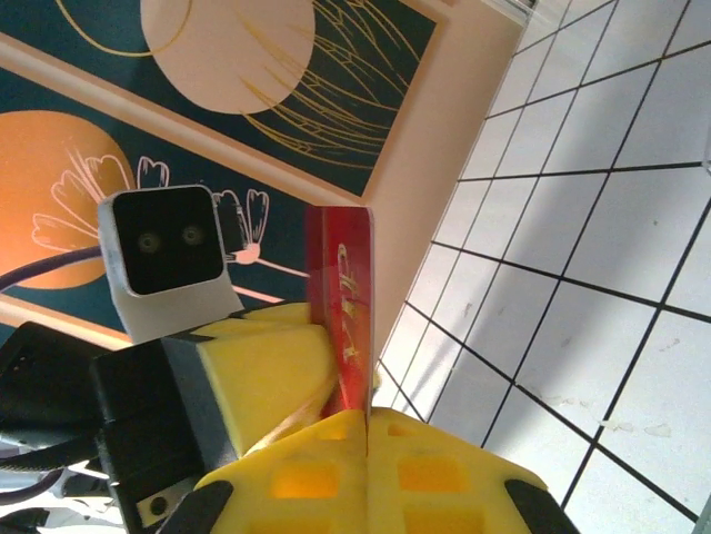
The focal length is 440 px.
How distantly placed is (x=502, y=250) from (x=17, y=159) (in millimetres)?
667

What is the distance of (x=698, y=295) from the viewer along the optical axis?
0.862 feet

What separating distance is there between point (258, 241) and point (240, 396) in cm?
61.0

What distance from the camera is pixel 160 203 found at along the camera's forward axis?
0.585ft

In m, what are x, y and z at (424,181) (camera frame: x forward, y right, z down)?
(0.740, 0.118, -0.151)

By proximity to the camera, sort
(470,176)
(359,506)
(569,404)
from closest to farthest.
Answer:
(359,506)
(569,404)
(470,176)

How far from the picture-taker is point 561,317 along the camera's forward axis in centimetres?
36.2

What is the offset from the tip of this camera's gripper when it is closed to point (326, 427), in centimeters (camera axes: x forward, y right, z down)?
(-1.2, -0.7, -0.6)

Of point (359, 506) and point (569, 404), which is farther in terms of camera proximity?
point (569, 404)

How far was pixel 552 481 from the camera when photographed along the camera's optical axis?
0.309 meters

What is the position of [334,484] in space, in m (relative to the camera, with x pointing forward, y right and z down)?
(0.063, -0.003, 0.031)

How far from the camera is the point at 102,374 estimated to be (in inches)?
6.04

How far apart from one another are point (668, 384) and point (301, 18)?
670 millimetres

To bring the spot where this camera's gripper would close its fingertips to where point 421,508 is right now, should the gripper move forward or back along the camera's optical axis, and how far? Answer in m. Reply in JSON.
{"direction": "back", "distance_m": 0.036}

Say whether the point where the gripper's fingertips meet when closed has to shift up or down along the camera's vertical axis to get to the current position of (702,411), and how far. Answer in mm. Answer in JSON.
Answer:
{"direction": "down", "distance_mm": 42}

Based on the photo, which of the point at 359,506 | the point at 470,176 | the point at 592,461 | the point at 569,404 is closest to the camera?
the point at 359,506

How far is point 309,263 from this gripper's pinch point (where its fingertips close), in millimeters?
49

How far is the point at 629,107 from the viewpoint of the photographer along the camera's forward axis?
0.378 m

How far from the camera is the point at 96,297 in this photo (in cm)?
65.6

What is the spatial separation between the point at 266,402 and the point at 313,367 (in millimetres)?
16

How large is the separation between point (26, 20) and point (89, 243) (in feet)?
1.023

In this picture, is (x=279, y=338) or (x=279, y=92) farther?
(x=279, y=92)

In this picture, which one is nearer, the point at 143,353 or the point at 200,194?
the point at 143,353

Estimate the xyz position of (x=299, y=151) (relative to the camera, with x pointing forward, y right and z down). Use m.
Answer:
(0.702, -0.089, -0.191)

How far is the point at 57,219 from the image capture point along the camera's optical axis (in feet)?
2.087

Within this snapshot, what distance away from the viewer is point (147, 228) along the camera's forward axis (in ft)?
0.574

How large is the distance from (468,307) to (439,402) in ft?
0.363
